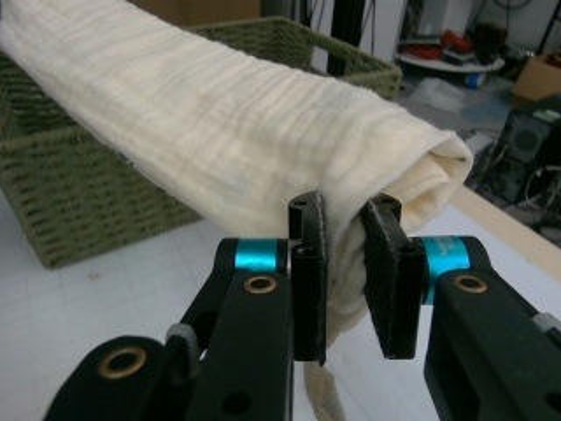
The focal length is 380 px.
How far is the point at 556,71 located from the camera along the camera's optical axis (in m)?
2.034

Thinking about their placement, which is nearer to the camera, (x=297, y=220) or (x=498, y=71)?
(x=297, y=220)

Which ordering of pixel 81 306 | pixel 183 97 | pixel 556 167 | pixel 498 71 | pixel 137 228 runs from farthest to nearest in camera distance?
1. pixel 498 71
2. pixel 556 167
3. pixel 137 228
4. pixel 81 306
5. pixel 183 97

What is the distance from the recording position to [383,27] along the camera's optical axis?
220.1 centimetres

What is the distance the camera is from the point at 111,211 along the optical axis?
1.064 feet

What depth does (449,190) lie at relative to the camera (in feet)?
0.471

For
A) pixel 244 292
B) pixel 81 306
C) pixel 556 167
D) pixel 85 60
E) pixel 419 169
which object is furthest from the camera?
pixel 556 167

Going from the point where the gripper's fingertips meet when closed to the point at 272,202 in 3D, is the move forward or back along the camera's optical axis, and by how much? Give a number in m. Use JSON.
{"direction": "forward", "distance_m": 0.043}

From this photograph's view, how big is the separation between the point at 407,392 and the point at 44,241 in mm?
293

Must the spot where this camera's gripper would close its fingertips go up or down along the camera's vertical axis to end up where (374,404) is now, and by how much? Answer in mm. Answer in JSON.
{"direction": "down", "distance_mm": 121}

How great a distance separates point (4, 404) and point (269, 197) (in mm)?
224

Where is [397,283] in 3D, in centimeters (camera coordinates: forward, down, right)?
(7.6, 1.5, 2.4)

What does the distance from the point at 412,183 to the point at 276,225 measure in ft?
0.183

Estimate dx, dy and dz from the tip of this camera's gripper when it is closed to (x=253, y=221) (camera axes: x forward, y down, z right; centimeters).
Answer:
(4.9, -0.2, -2.6)

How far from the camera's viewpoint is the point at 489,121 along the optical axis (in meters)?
2.153

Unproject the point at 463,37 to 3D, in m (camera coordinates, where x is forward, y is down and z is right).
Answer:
(2.561, -1.200, 1.272)

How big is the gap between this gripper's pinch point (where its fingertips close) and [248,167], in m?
0.065

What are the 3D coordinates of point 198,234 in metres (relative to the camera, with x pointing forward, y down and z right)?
(0.368, 0.023, -0.077)

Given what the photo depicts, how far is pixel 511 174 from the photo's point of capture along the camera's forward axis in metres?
1.489

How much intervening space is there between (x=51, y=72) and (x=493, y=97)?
9.103 feet

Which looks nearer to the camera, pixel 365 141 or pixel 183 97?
pixel 365 141

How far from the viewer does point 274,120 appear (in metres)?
0.163

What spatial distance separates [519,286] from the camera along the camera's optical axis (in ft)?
1.072

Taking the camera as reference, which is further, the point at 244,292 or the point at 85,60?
the point at 85,60

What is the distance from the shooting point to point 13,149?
258 mm

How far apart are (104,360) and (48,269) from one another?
325mm

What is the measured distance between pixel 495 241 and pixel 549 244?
0.067 meters
